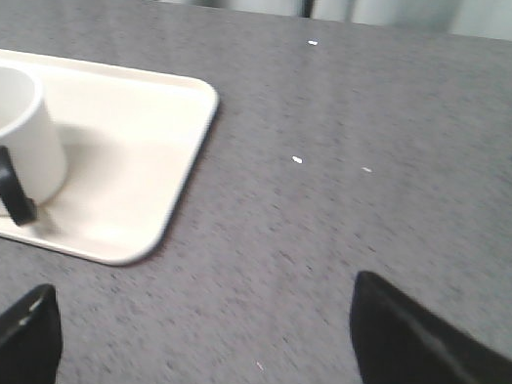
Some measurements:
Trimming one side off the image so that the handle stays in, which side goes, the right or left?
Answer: Right
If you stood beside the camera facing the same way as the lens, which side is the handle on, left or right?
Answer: Left
